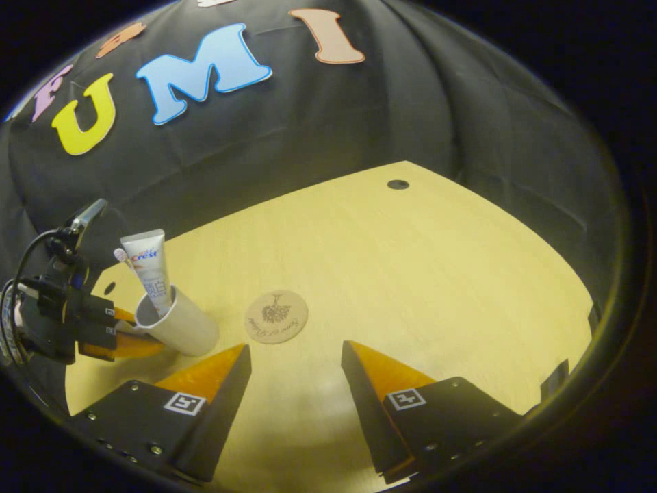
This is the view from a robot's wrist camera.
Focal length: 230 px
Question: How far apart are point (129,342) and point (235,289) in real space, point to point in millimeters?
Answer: I get 197 mm.

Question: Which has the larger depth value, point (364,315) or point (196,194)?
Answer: It's point (196,194).

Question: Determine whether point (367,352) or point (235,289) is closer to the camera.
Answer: Point (367,352), by the look of it.

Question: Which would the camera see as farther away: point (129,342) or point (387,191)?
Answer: Point (387,191), by depth.

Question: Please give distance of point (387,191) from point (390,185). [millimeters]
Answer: approx 39 mm

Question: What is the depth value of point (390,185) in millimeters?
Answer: 520 mm, roughly.

